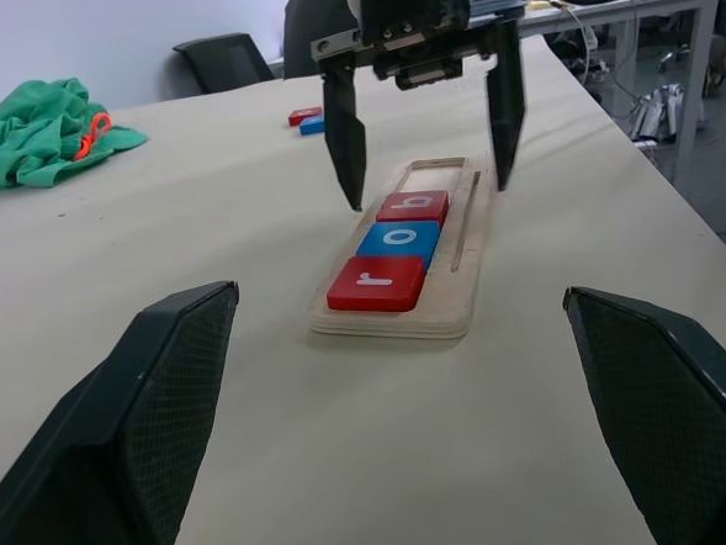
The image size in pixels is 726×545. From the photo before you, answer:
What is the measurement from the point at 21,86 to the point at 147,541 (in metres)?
0.620

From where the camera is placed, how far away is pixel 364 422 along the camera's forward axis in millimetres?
141

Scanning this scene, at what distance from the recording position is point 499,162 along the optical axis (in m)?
0.227

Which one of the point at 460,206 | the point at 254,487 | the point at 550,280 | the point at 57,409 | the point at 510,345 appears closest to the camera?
the point at 57,409

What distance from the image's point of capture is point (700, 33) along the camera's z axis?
134.2 cm

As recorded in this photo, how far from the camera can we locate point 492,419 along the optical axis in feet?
0.436

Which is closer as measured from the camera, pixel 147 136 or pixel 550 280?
pixel 550 280

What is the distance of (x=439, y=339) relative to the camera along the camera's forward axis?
168mm

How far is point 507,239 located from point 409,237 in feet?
0.150

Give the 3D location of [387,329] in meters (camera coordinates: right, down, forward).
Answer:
(0.009, 0.020, 0.171)

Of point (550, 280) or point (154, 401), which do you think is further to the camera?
point (550, 280)

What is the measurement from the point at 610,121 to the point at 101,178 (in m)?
0.421

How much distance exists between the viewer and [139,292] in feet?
0.770

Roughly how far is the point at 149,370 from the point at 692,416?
2.86 inches

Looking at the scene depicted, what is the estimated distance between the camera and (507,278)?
0.193 m

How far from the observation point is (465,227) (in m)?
0.218

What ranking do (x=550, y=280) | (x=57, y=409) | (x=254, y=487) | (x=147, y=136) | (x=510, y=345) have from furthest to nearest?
(x=147, y=136)
(x=550, y=280)
(x=510, y=345)
(x=254, y=487)
(x=57, y=409)

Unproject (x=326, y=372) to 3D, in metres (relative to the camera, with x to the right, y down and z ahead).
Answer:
(-0.012, 0.034, 0.164)

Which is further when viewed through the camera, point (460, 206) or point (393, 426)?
point (460, 206)

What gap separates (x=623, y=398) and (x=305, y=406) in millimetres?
97

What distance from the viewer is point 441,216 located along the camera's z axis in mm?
226

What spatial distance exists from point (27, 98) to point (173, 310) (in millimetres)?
574

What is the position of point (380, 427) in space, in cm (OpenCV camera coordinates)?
(0.5, 4.4, 13.9)
